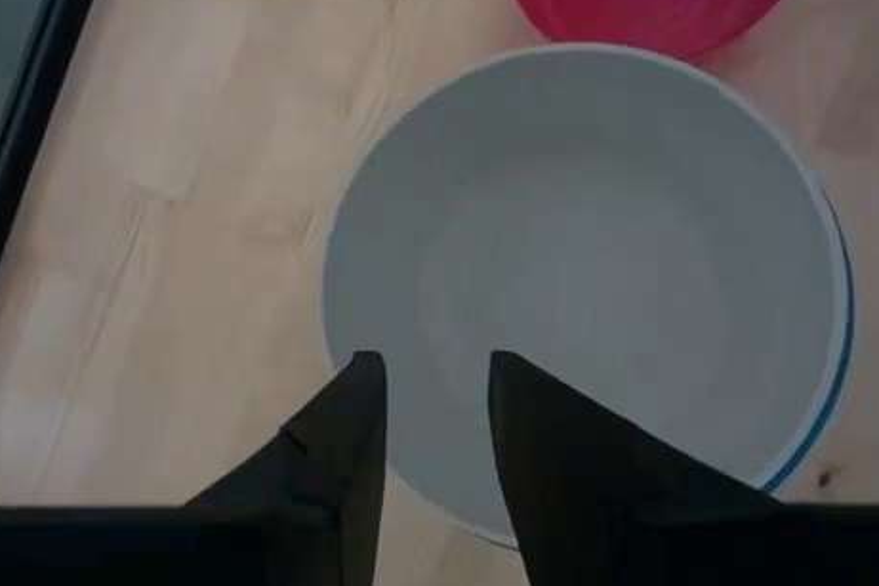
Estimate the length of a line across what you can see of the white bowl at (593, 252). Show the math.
Physical span: about 15.8 cm
Opposite edges: (327, 341), (835, 228)
Span in pixels = sqrt((835 - 327)^2 + (341 - 228)^2) = 520 px
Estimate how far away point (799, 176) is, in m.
0.178
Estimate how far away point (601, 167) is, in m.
0.233
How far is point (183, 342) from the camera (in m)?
0.365
